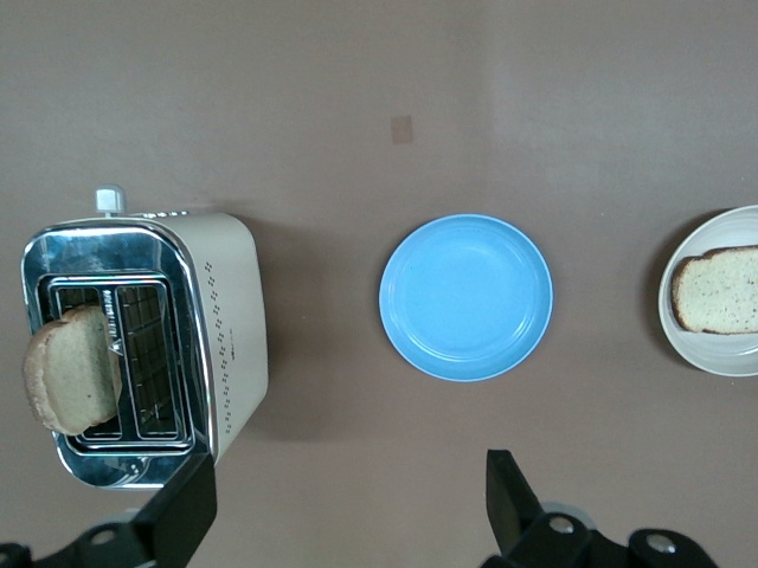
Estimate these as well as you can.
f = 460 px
### How far left/right must the TCP travel to sit in line with the blue plate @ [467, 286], in centimetres? Roughly is fine. Answer in JSON. Use signs: + is right.
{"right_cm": 11}

### How far left/right must the TCP travel to sit in line with the toaster, in centimetres? Roughly is fine. Answer in JSON. Use signs: + is right.
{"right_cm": -16}

### How far left/right must the TCP travel to sit in line with the slice @ [72, 378], in centimetres? Roughly is fine. Answer in JSON. Count right as positive.
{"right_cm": -25}

